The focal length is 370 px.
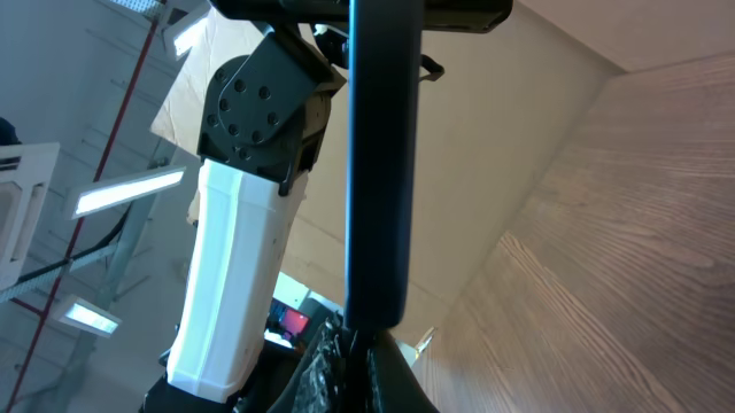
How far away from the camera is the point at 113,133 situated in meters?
3.163

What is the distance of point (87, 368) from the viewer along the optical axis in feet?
13.852

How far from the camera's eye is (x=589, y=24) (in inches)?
24.76

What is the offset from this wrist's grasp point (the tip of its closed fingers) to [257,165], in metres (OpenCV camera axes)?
(-0.062, -0.058, 0.124)

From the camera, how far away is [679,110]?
20.63 inches

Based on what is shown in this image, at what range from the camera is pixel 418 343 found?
35.45 inches

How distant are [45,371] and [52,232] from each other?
2083mm

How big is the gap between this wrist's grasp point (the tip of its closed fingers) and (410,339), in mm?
866

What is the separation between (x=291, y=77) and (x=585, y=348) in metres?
0.460

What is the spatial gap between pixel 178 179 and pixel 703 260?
3610 millimetres

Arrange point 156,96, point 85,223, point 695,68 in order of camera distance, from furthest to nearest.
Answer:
point 85,223 → point 156,96 → point 695,68

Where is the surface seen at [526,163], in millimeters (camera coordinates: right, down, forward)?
(347, -88, 792)

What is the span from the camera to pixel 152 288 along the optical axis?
3.997 metres

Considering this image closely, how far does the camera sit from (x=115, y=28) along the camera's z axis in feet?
9.386

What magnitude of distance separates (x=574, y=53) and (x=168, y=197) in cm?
386.4

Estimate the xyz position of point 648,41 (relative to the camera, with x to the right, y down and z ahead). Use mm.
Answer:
(442, -253, 573)

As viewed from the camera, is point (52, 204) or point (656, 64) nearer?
point (656, 64)

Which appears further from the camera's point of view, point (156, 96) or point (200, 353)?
point (156, 96)

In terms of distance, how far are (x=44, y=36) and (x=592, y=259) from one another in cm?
336.1

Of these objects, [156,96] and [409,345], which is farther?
[156,96]

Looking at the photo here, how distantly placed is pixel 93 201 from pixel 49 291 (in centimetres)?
208.5

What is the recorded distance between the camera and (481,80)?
2.487 feet

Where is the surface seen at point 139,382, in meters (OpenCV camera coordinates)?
(-2.583, 2.052, 4.246)

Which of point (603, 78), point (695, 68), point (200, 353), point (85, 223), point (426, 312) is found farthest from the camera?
point (85, 223)

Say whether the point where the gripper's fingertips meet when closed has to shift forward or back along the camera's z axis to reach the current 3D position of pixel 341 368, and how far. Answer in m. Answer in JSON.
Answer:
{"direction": "back", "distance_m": 0.026}

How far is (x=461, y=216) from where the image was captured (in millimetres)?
819

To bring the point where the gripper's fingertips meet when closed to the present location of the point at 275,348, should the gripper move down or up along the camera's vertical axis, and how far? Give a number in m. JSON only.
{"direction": "down", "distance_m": 0.097}
